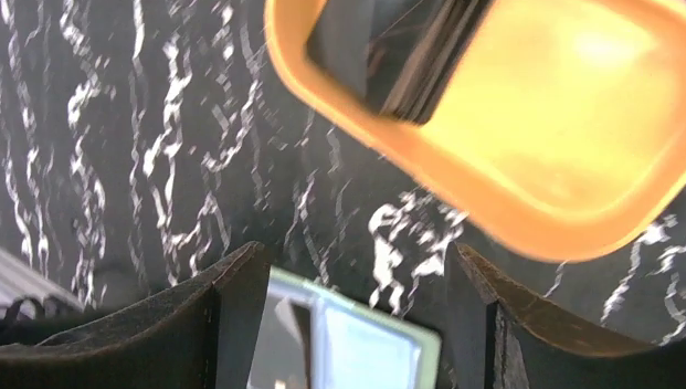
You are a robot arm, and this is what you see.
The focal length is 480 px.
Given pixel (2,28) and pixel (112,1), the farther one from the lens is pixel (2,28).
The distance from the camera to pixel (38,314) comes out to 55.3 cm.
The depth at pixel (505,366) is 8.3 cm.
From pixel (2,28) to pixel (38,314) it is 30.1 cm.
Pixel (603,155) appears at a camera distance of 19.6 cm.
Pixel (76,237) lies at roughly 49.3 cm from the camera.
Measured from the camera, pixel (106,308) is 49.5 cm away.
